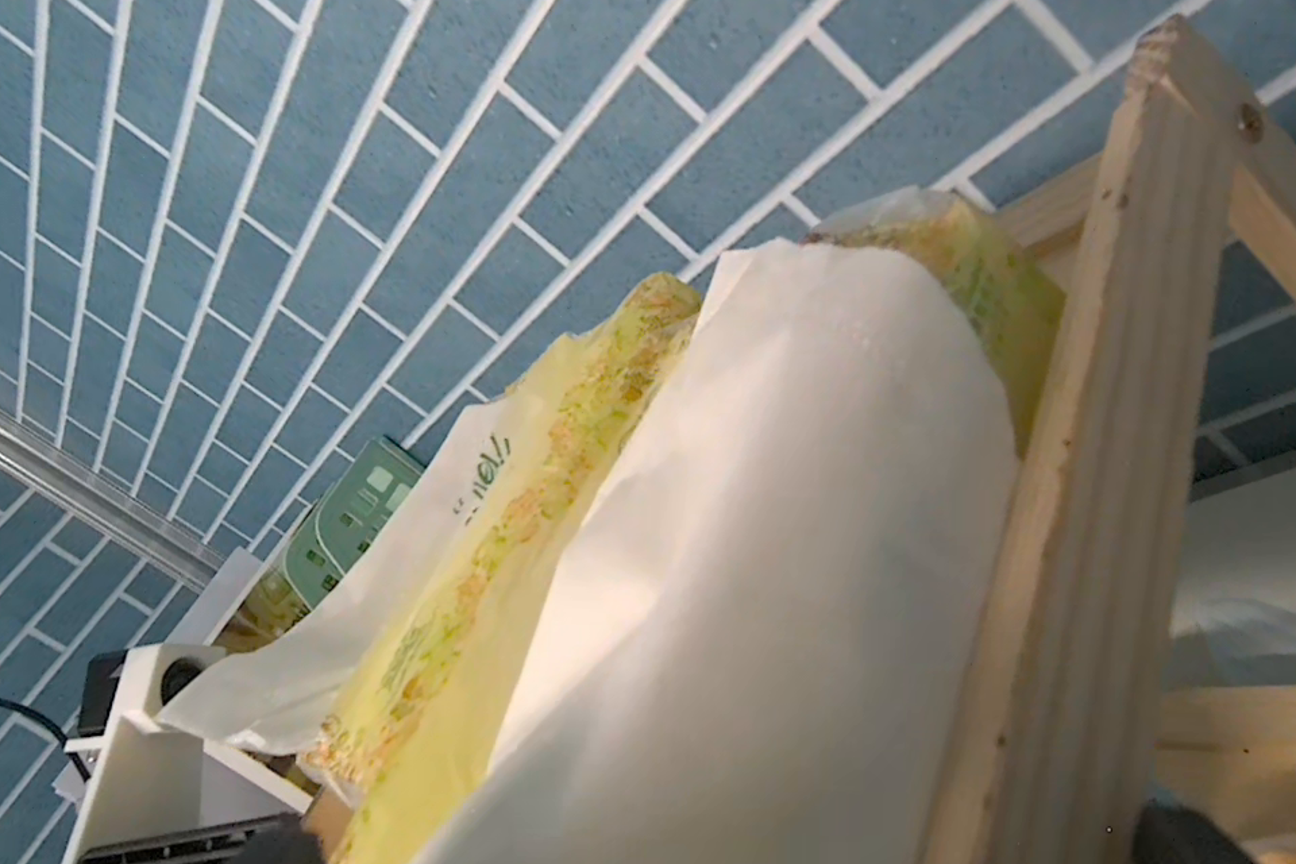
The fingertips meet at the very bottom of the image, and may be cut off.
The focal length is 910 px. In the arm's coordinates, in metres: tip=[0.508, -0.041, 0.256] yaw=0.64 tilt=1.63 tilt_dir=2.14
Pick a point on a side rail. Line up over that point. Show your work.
Side rail: pixel (1061, 620)
Spot straight below the gripper: (709, 856)
Offset right in the image ≈ 0.039 m
Offset up in the image ≈ 0.014 m
Image right, in the arm's axes = (cos(yaw), sin(yaw)) = (cos(0.64), sin(0.64)) = (0.802, 0.597)
Image up, in the arm's axes = (-sin(yaw), cos(yaw)) = (-0.597, 0.802)
Move = offset right × image right + offset up × image up = 0.039 × (0.802, 0.597) + 0.014 × (-0.597, 0.802) = (0.023, 0.035) m
New position = tip + move = (0.508, -0.041) + (0.023, 0.035) = (0.531, -0.006) m
Distance to move = √(0.023² + 0.035²) = 0.042 m
Lined up to begin with (within 0.02 m)? 0.042 ≥ 0.02, so no
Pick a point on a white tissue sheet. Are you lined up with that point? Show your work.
White tissue sheet: pixel (725, 620)
Spot straight below the gripper: (709, 856)
Offset right in the image ≈ 0.015 m
Offset up in the image ≈ 0.013 m
Image right, in the arm's axes = (cos(yaw), sin(yaw)) = (cos(0.64), sin(0.64)) = (0.802, 0.597)
Image up, in the arm's axes = (-sin(yaw), cos(yaw)) = (-0.597, 0.802)
Move = offset right × image right + offset up × image up = 0.015 × (0.802, 0.597) + 0.013 × (-0.597, 0.802) = (0.004, 0.019) m
New position = tip + move = (0.508, -0.041) + (0.004, 0.019) = (0.512, -0.022) m
Distance to move = √(0.004² + 0.019²) = 0.019 m
Lined up (within 0.02 m)? 0.019 < 0.02, so yes
